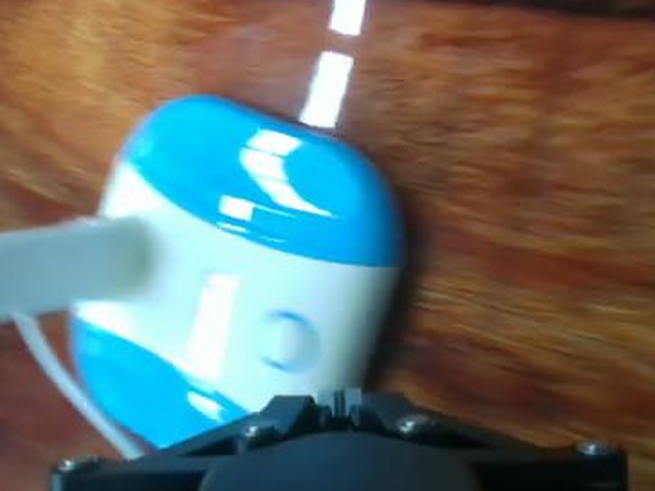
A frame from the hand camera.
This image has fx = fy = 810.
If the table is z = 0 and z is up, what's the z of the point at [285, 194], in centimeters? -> 2.9 centimeters
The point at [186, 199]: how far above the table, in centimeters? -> 3.3 centimeters
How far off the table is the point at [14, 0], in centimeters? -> 0.0 centimeters
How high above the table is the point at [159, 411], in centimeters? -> 2.9 centimeters
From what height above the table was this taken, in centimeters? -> 33.3 centimeters
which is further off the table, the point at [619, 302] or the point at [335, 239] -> The point at [335, 239]
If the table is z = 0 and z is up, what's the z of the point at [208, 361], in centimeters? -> 3.5 centimeters
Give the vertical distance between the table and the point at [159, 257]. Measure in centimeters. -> 3.6 centimeters
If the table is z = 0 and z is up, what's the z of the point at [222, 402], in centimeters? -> 3.3 centimeters
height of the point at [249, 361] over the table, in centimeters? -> 3.4 centimeters
